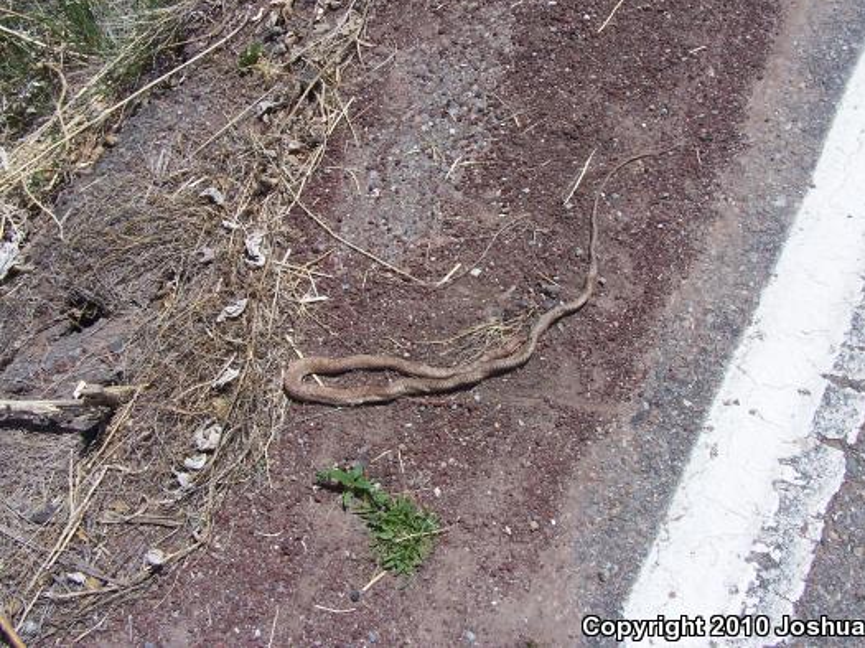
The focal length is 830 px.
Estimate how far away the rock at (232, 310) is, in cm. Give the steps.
Edge pixels: (216, 319), (248, 303)
Actual span ≈ 13.2 cm
Span in the image = sqrt((248 - 216)^2 + (319 - 303)^2) = 36 px
Distance = focal length * actual span / span in the image = 830 * 13.2 / 36 = 304.3 cm
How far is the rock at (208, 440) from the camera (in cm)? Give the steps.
Edge pixels: (207, 423), (207, 453)
Actual span ≈ 10.3 cm
Span in the image = 453 - 423 = 30 px
Distance = focal length * actual span / span in the image = 830 * 10.3 / 30 = 285.0 cm
